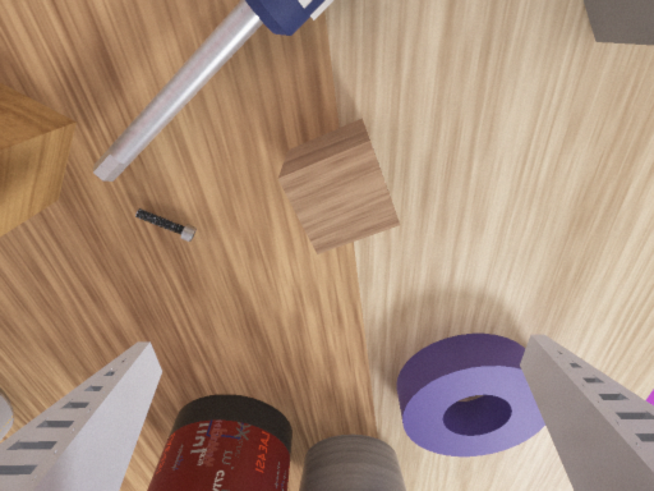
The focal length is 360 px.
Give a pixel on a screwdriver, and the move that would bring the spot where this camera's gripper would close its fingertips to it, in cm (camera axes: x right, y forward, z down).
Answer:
(202, 70), offset (-3.7, -0.8, -8.0)

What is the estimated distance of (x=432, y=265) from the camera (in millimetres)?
149

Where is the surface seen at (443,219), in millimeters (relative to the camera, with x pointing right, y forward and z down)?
(45, 138, -10)

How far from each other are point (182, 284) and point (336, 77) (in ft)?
0.343

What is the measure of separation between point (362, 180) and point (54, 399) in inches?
8.38

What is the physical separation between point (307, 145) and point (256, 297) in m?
0.073

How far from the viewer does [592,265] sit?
14.8 cm

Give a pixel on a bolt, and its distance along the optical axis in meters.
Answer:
(167, 224), 0.135 meters

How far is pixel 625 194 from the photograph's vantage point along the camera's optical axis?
0.132 meters

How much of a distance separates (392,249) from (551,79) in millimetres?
76

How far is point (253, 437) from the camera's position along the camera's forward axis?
17.8 cm

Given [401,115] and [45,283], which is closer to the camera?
[401,115]

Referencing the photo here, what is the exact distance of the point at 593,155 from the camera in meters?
0.124

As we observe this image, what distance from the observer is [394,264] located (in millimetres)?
149

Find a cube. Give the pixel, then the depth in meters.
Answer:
[337,188], 0.102 meters

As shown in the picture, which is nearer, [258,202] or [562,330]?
[258,202]

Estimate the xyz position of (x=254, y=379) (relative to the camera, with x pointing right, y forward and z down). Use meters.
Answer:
(-0.038, 0.187, 0.069)

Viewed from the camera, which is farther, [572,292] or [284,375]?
[284,375]

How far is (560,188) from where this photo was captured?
13.1cm

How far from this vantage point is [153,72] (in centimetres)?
11.2
